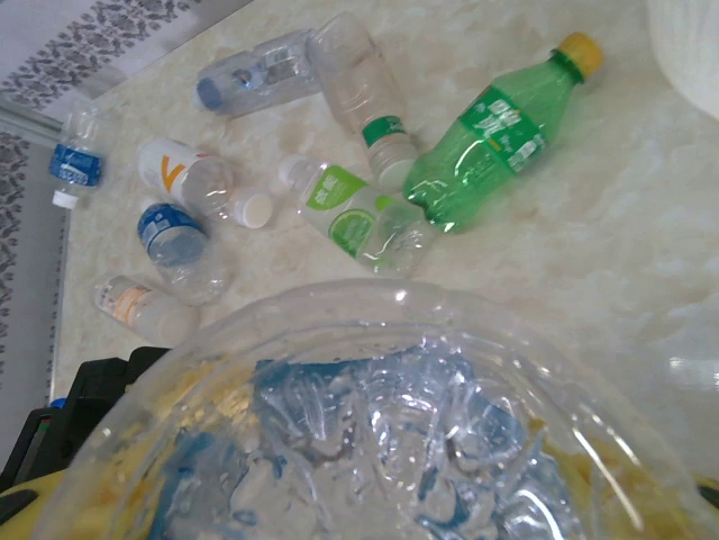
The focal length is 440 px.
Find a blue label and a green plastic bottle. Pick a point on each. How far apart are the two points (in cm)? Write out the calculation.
Blue label: pixel (73, 165), depth ≈ 64.9 cm
Green plastic bottle: pixel (510, 123), depth ≈ 29.5 cm
Difference across the image ≈ 52.9 cm
Depth difference = 64.9 - 29.5 = 35.4 cm
Total distance = sqrt(difference across the image^2 + depth difference^2) = sqrt(52.9^2 + 35.4^2) = 63.7 cm
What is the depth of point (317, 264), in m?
0.439
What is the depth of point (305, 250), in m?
0.450
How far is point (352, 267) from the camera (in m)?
0.416
